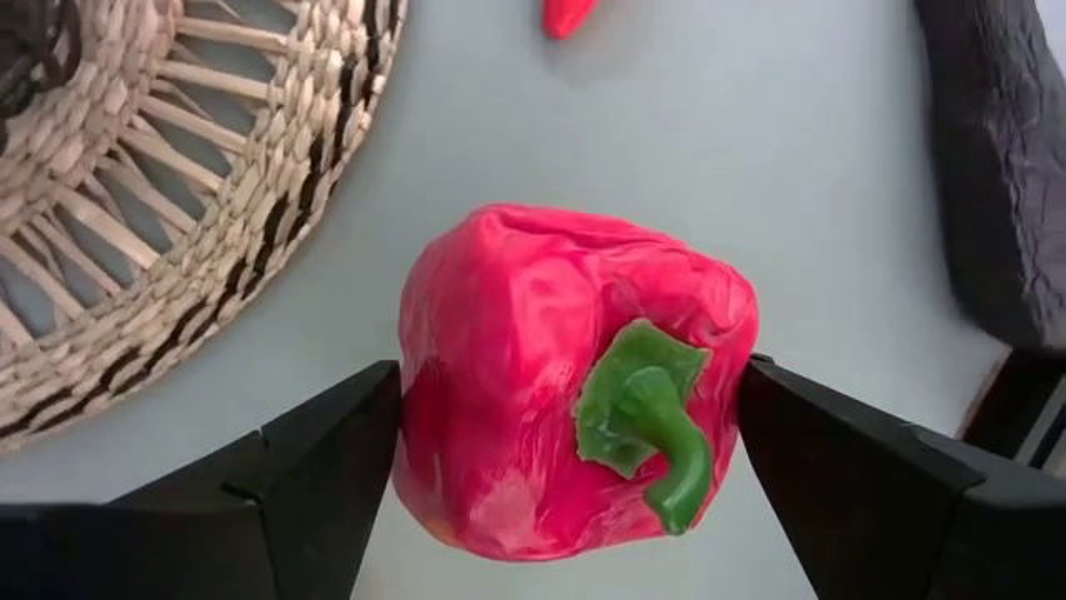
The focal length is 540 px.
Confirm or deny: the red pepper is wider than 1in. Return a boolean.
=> True
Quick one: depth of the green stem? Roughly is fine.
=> About 3in.
